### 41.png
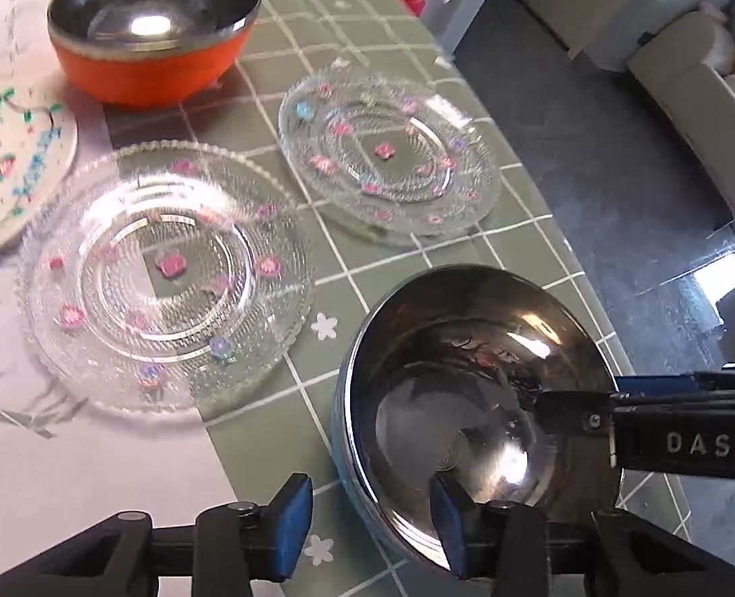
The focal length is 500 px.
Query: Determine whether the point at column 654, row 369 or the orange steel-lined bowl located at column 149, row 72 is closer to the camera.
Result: That's the orange steel-lined bowl located at column 149, row 72.
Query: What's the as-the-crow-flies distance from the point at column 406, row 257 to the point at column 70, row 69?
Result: About 22.1 cm apart.
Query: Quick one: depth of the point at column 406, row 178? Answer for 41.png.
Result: Somewhere near 31.2 cm.
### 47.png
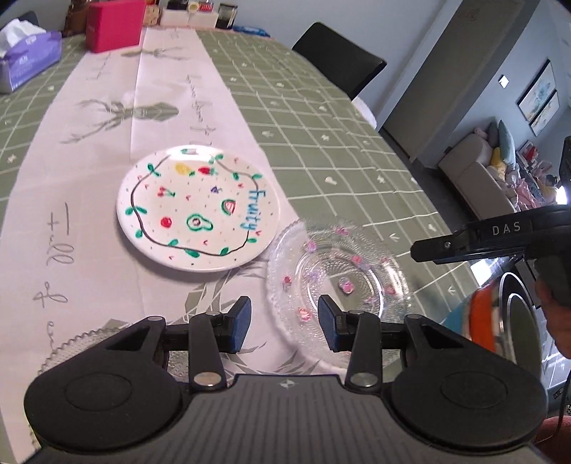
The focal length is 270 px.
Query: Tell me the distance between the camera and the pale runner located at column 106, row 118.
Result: 25.5 cm.
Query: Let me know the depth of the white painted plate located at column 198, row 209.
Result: It's 22.2 cm away.
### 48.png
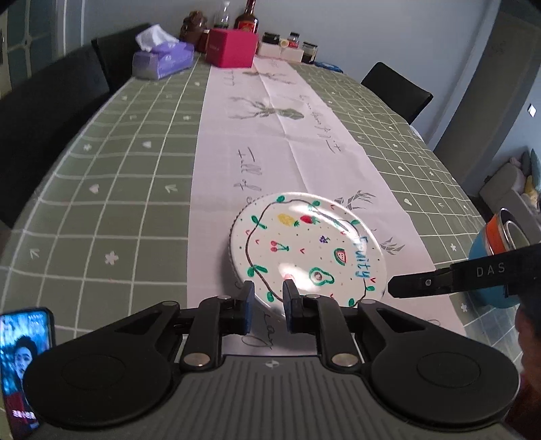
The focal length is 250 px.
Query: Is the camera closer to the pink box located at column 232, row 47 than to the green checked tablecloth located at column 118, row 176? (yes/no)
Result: no
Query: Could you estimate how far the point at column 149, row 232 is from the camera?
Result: 22.9 cm or so.
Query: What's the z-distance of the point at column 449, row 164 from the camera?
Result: 223.3 cm.
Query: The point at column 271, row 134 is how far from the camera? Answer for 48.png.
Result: 40.1 cm or so.
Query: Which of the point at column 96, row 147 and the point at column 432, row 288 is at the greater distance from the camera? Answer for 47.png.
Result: The point at column 432, row 288.
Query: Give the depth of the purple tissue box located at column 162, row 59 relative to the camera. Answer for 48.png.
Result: 47.0 cm.
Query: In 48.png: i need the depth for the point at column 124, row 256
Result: 20.5 cm or so.
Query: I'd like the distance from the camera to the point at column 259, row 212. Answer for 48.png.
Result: Around 23.9 cm.
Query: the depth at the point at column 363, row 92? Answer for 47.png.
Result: 124.5 cm.
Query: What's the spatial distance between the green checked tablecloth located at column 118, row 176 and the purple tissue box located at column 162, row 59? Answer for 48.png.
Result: I'd say 40.4 cm.
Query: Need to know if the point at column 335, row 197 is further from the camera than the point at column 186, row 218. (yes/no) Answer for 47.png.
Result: yes
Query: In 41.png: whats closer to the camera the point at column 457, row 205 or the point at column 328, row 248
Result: The closer one is the point at column 328, row 248.
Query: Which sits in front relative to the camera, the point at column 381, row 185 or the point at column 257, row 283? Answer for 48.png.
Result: the point at column 257, row 283
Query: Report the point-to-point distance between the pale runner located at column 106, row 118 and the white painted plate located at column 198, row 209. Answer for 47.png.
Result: Looks like 20.0 cm.
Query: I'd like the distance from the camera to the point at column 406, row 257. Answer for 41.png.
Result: About 28.2 cm.
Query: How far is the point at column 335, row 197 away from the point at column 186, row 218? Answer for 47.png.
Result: Close to 17.4 cm.
